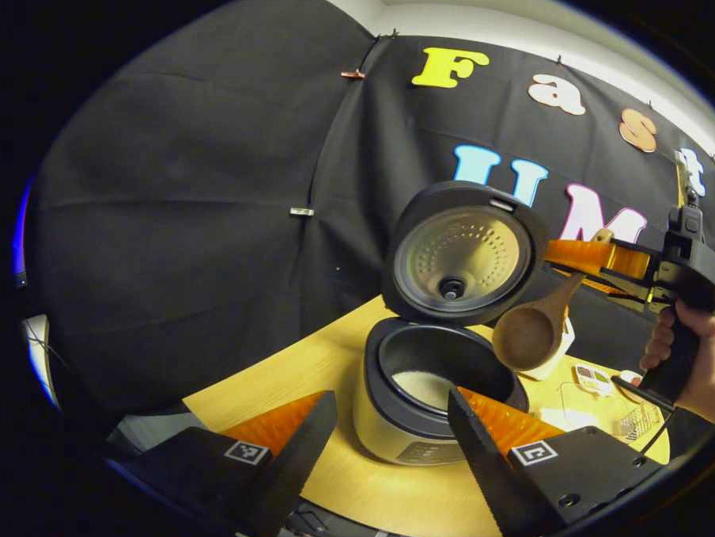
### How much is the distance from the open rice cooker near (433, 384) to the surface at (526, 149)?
Roughly 866 millimeters

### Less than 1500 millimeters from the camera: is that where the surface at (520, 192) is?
Yes

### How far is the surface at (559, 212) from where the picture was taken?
Roughly 617 millimeters

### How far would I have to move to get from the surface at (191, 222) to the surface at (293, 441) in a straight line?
Roughly 712 millimeters

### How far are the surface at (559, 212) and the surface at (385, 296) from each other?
Roughly 708 millimeters

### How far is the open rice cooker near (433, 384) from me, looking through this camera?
Roughly 378 millimeters

